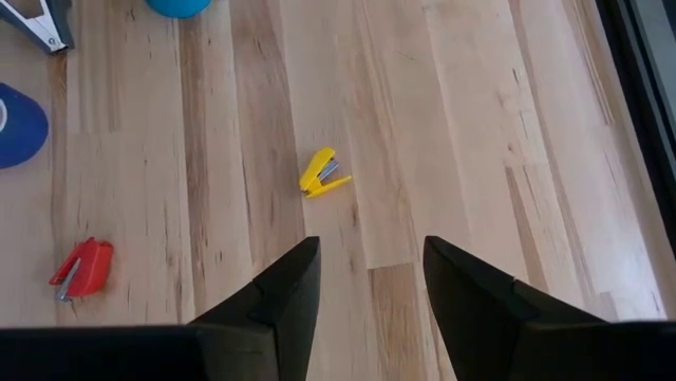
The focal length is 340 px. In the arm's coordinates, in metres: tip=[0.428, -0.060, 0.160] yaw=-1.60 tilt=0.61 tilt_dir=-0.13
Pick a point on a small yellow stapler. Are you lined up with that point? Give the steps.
Small yellow stapler: at (322, 165)
Where the gripper would land if lowered vertically: (342, 266)
Offset right in the picture ≈ -0.017 m
Offset up in the picture ≈ 0.076 m
Picture right, in the arm's axes = (cos(yaw), sin(yaw)) = (cos(-1.60), sin(-1.60)) = (-0.029, -1.000)
Picture up, in the arm's axes = (-sin(yaw), cos(yaw)) = (1.000, -0.029)
Move = offset right × picture right + offset up × picture up = -0.017 × (-0.029, -1.000) + 0.076 × (1.000, -0.029) = (0.076, 0.015) m
New position = tip + move = (0.428, -0.060) + (0.076, 0.015) = (0.504, -0.045) m
Distance to move = √(0.076² + 0.015²) = 0.077 m
Lined up (within 0.02 m)? 0.077 ≥ 0.02, so no
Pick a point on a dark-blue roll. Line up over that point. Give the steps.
Dark-blue roll: at (24, 125)
Where the gripper would land if lowered vertically: (342, 266)
Offset right in the picture ≈ -0.235 m
Offset up in the picture ≈ 0.098 m
Picture right, in the arm's axes = (cos(yaw), sin(yaw)) = (cos(-1.60), sin(-1.60)) = (-0.029, -1.000)
Picture up, in the arm's axes = (-sin(yaw), cos(yaw)) = (1.000, -0.029)
Move = offset right × picture right + offset up × picture up = -0.235 × (-0.029, -1.000) + 0.098 × (1.000, -0.029) = (0.105, 0.232) m
New position = tip + move = (0.428, -0.060) + (0.105, 0.232) = (0.533, 0.172) m
Distance to move = √(0.105² + 0.232²) = 0.255 m
Lined up to begin with (within 0.02 m)? 0.255 ≥ 0.02, so no
